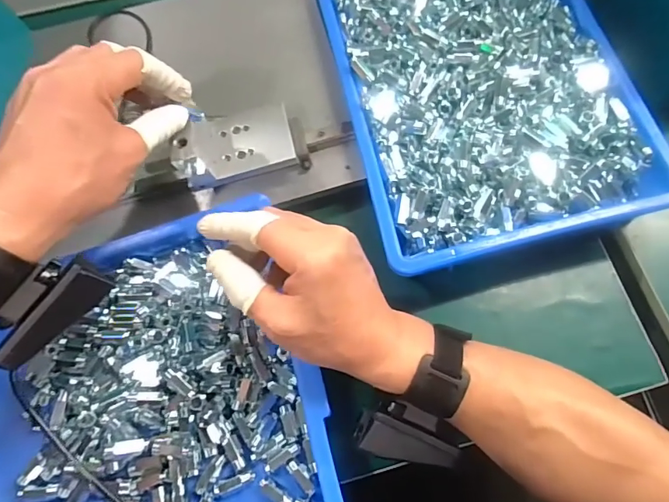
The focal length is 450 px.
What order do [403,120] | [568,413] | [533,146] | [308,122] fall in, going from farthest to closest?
[308,122]
[403,120]
[533,146]
[568,413]

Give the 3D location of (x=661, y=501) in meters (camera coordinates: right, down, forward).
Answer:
(0.203, 0.155, 0.262)

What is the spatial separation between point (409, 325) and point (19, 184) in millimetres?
242

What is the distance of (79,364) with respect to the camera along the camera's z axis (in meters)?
0.398

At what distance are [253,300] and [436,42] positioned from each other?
0.276 metres

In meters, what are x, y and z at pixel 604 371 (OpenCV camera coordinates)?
(0.215, 0.095, 0.336)

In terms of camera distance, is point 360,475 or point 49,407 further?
point 49,407

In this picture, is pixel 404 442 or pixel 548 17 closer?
pixel 404 442

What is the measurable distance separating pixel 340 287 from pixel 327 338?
1.34 inches

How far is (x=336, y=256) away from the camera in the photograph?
0.904 feet

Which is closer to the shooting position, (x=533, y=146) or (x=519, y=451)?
(x=519, y=451)

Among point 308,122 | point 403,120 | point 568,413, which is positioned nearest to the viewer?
point 568,413

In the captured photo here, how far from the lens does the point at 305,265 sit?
272 mm

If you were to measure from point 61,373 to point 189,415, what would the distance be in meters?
0.114

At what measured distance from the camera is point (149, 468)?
1.250ft

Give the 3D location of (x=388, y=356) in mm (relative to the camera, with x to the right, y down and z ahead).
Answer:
(37, 67, 294)

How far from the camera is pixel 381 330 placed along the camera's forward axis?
0.299m

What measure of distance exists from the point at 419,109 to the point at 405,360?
0.208 m

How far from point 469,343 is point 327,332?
10.2 cm

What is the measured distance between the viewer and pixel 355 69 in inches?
15.71

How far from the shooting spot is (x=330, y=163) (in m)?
0.416

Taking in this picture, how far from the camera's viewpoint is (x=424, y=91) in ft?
1.260

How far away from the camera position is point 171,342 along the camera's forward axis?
39.3cm
